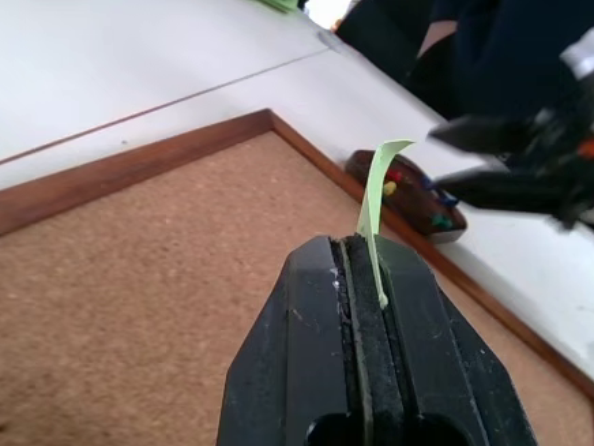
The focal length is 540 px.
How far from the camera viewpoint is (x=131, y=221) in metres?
0.23

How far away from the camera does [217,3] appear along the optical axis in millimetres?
537

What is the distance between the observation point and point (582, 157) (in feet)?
1.06

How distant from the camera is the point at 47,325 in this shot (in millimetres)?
177

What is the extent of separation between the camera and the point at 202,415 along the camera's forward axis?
183 mm

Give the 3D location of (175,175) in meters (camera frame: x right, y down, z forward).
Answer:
(-0.063, -0.025, 0.276)

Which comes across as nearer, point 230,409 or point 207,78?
point 230,409

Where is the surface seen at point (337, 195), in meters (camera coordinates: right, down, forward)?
(0.026, -0.018, 0.356)

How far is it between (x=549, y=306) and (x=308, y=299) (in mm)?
410

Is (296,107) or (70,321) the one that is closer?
(70,321)

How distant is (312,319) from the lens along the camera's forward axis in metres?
0.07

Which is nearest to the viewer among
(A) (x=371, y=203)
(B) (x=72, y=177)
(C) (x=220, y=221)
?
(A) (x=371, y=203)

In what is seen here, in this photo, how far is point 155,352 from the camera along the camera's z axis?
0.19 metres

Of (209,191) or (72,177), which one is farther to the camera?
(209,191)

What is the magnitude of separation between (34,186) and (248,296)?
0.10 m

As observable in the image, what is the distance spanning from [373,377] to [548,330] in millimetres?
378

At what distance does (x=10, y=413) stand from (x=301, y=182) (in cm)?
22.6

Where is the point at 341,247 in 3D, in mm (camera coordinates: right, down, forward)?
(7, 4, 85)

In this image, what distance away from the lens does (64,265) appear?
199 millimetres

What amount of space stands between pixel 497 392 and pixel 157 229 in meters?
0.20

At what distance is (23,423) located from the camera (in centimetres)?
15.1

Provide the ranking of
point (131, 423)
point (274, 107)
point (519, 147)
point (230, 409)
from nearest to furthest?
point (230, 409)
point (131, 423)
point (519, 147)
point (274, 107)

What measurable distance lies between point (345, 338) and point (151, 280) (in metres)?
0.16
